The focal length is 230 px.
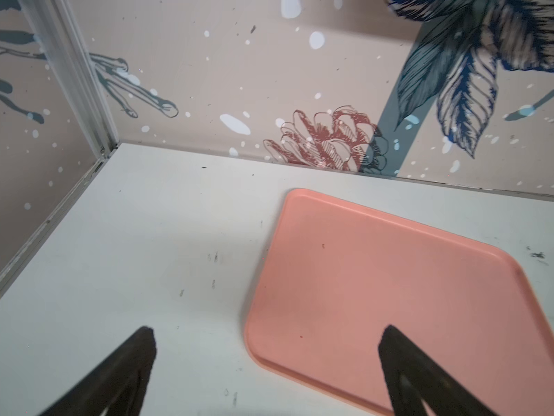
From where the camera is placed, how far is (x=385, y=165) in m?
0.526

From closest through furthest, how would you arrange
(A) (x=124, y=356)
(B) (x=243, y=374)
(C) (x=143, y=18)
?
(A) (x=124, y=356), (B) (x=243, y=374), (C) (x=143, y=18)

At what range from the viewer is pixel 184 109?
1.459ft

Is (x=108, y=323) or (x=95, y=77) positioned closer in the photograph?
(x=108, y=323)

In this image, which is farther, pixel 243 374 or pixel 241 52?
pixel 241 52

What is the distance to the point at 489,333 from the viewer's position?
0.320 metres

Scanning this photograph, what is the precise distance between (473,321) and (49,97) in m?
0.701

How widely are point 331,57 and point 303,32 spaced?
0.193 feet

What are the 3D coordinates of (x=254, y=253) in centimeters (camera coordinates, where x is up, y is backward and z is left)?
(-6.2, -34.4, 3.4)

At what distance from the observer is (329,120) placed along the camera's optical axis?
0.461 m

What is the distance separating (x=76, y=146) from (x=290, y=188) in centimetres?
41.4

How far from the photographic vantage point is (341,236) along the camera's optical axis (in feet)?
1.256

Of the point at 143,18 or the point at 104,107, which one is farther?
the point at 104,107

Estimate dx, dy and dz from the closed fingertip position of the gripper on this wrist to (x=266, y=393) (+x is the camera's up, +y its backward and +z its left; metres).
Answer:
(-0.130, -0.150, 0.005)

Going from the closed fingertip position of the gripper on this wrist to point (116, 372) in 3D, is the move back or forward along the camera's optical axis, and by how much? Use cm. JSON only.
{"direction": "back", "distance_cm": 2.5}

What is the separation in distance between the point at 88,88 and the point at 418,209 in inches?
25.17

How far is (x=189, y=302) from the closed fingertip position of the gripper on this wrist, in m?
0.227

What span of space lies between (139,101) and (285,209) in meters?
0.342

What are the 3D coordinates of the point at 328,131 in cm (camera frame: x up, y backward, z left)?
(14.5, -47.7, -10.2)

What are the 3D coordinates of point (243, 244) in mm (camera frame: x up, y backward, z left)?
(-50, -351, 51)

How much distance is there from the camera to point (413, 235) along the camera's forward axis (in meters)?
0.406

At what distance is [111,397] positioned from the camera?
6.8 centimetres

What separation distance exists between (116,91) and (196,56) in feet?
0.564

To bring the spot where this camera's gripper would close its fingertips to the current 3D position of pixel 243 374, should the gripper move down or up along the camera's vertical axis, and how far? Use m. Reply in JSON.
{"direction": "down", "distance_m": 0.117}

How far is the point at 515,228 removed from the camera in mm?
460

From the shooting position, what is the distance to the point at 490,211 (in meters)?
0.483

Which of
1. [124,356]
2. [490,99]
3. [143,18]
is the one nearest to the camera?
[124,356]
